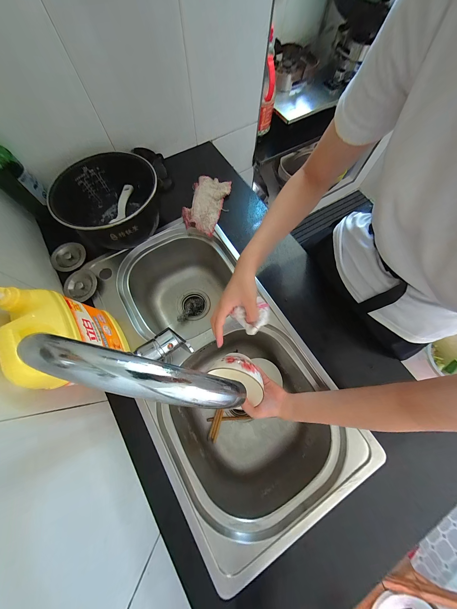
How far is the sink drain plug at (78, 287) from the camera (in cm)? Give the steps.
Edges: (63, 285), (97, 285)
Actual span ≈ 8.2 cm
Span in pixels = 97 - 63 = 34 px
Focal length ≈ 210 px
Depth = focal length · actual span / span in pixels = 210 · 8.2 / 34 = 50.6 cm
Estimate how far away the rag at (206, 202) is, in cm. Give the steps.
Edges: (217, 178), (196, 229)
Actual span ≈ 15.7 cm
Span in pixels = √((217 - 196)² + (229 - 178)²) = 55 px
Depth = focal length · actual span / span in pixels = 210 · 15.7 / 55 = 59.9 cm
